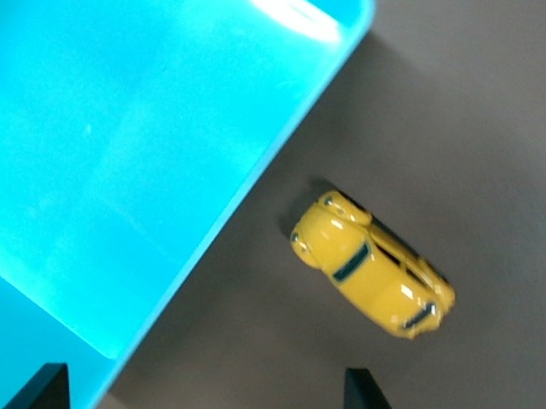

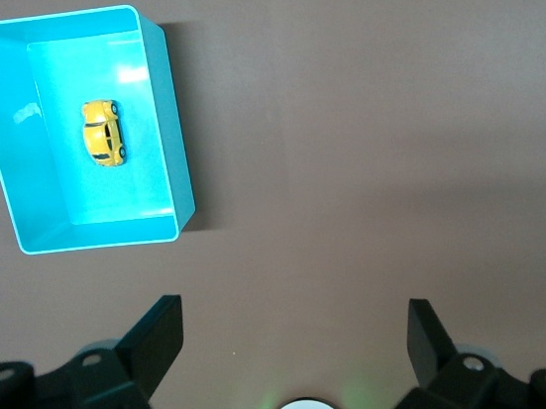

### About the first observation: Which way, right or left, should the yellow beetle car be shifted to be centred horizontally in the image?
Left.

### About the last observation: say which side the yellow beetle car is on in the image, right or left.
Left.

